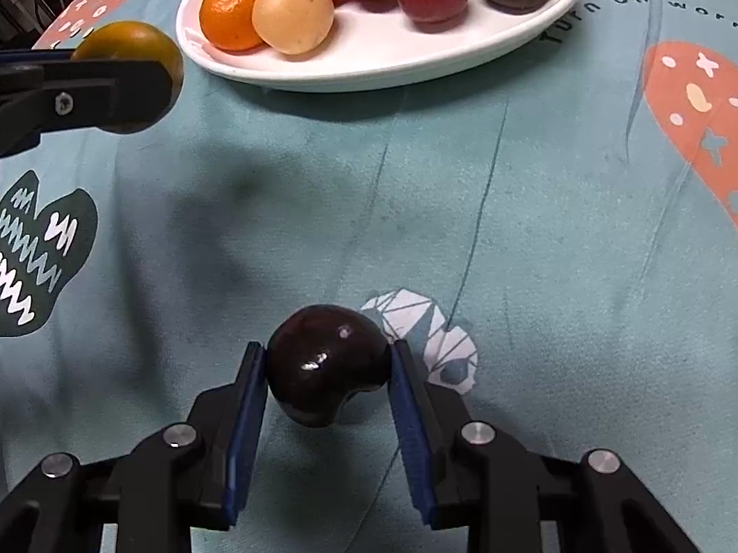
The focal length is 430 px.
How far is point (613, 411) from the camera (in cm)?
11.2
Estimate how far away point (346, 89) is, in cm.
17.5
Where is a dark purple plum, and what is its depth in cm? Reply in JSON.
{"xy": [326, 361], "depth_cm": 10.9}
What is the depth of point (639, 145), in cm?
14.5
